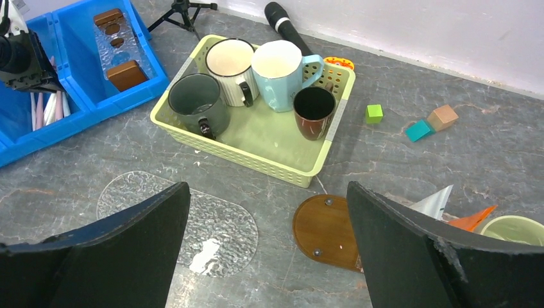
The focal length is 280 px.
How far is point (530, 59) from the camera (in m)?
0.482
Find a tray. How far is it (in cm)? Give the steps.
Position in the image: (326, 230)
Edge pixels: (314, 196), (330, 264)
Size in pixels = sqrt((330 - 314)^2 + (264 - 196)^2) = 70 px
Actual size ≈ 10.1 cm
Depth = focal length * actual size / size in pixels = 280 * 10.1 / 70 = 40.4 cm
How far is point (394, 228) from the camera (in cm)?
9.2
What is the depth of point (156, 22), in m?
0.643
